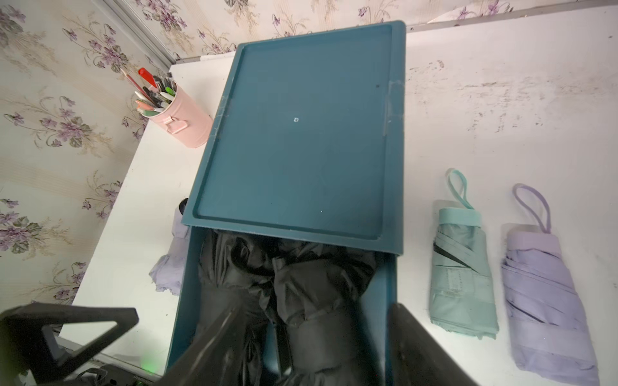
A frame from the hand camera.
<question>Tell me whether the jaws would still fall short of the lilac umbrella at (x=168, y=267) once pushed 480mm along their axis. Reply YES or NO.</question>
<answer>NO</answer>
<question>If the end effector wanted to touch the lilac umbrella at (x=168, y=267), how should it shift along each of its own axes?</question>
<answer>left 249mm, down 188mm, forward 215mm</answer>
